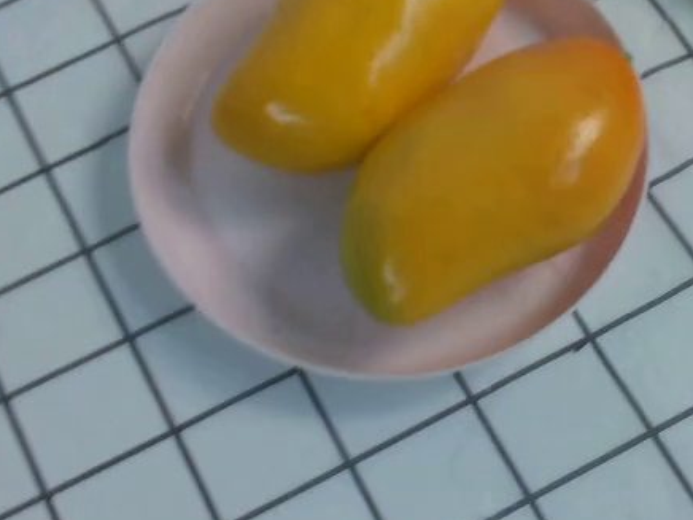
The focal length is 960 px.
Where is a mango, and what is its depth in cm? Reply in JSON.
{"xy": [503, 174], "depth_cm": 29.8}
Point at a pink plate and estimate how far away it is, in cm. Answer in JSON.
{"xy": [240, 232], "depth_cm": 35.7}
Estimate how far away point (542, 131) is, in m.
0.299
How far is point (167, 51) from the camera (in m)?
0.361
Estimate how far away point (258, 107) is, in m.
0.323
